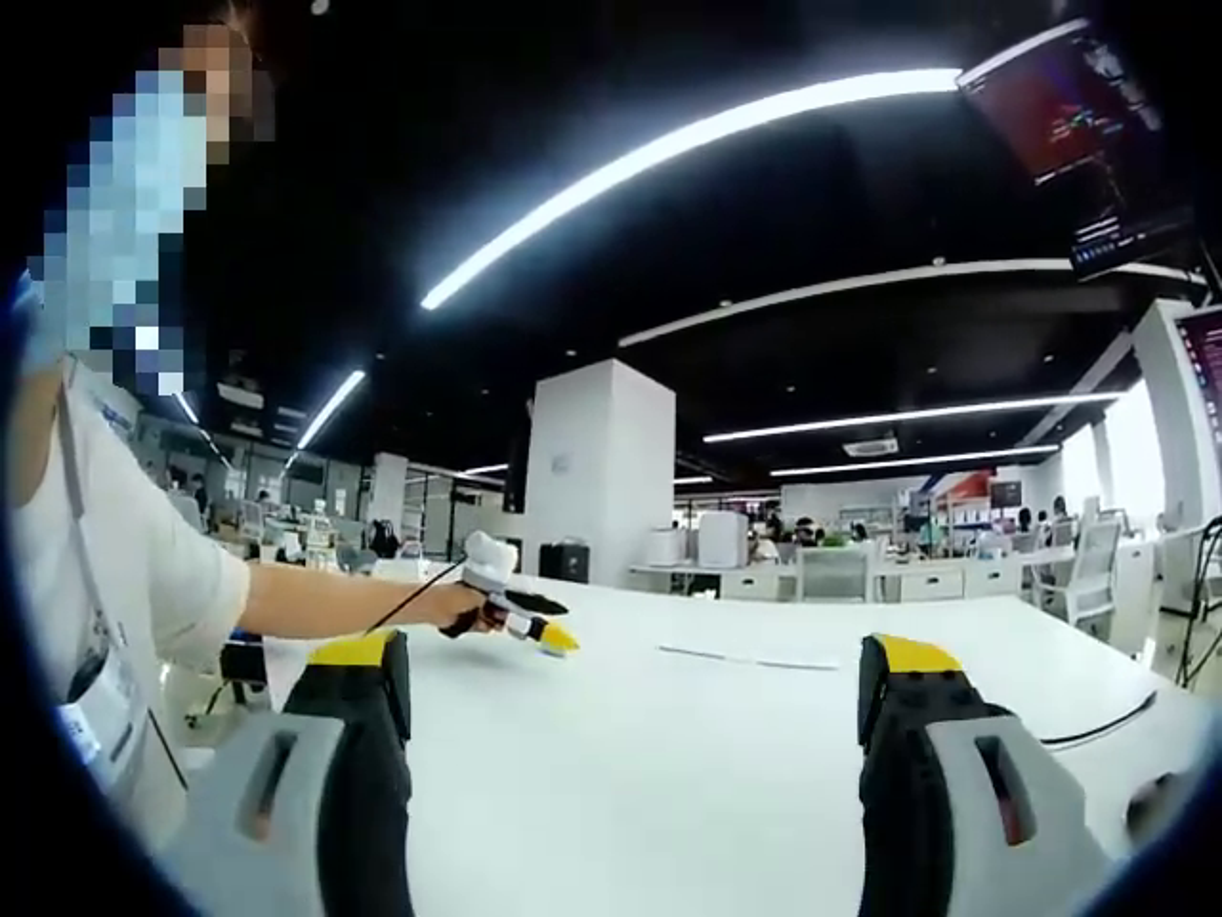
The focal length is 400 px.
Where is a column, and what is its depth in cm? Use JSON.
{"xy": [600, 467], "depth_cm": 345.0}
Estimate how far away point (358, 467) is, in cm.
565.4
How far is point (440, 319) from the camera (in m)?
3.131
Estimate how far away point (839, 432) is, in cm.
495.5
